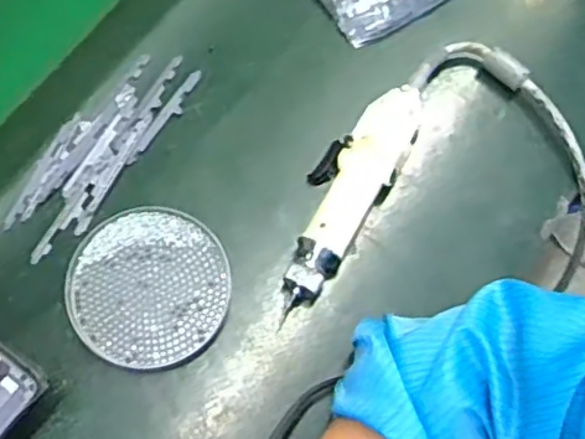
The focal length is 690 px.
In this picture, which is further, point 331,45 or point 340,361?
point 331,45

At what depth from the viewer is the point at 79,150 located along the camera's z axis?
52.1cm

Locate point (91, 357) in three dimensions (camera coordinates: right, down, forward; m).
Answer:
(-0.140, 0.096, 0.475)

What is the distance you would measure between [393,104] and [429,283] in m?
0.14

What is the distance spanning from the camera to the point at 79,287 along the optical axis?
486 mm

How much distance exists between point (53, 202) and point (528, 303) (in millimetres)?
338

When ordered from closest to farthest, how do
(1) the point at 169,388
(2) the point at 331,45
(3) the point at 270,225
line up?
(1) the point at 169,388, (3) the point at 270,225, (2) the point at 331,45

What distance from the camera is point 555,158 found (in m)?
0.55

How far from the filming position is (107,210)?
51.4 cm

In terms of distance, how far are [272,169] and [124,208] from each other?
11.6cm

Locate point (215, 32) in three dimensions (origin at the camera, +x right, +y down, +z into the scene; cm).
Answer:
(-6.4, -15.5, 57.1)

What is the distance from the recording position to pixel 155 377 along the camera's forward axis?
1.545ft

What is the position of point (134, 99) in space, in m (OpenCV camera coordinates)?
(-0.124, -0.094, 0.539)

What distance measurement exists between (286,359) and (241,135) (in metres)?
0.18

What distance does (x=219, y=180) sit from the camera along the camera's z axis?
0.53 m

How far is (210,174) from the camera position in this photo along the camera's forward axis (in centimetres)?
53.0

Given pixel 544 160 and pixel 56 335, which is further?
pixel 544 160

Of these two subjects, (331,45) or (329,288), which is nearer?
(329,288)

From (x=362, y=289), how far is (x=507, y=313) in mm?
119

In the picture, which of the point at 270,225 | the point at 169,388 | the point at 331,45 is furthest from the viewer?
the point at 331,45

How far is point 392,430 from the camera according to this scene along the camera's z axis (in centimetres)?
38.8

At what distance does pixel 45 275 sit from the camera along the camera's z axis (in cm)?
49.7

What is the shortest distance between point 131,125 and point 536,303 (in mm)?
317
